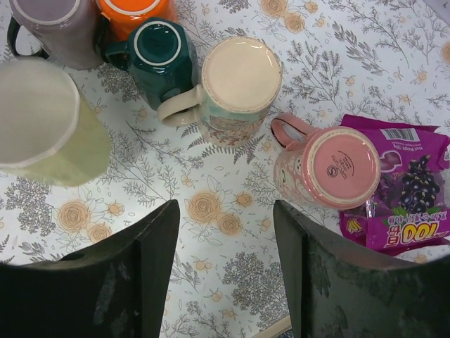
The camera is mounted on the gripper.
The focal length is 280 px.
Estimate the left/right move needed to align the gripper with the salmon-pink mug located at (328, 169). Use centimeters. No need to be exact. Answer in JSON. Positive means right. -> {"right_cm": 10}
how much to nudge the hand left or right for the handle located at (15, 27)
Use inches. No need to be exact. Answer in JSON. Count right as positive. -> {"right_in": -9}
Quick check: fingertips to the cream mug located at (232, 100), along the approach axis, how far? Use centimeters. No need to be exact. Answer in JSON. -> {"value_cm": 13}
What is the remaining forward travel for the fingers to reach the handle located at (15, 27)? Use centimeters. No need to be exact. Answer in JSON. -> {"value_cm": 24}
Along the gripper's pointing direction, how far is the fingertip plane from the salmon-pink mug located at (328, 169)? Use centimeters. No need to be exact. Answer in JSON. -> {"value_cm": 10}
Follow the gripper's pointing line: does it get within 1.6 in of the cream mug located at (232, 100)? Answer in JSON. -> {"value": true}
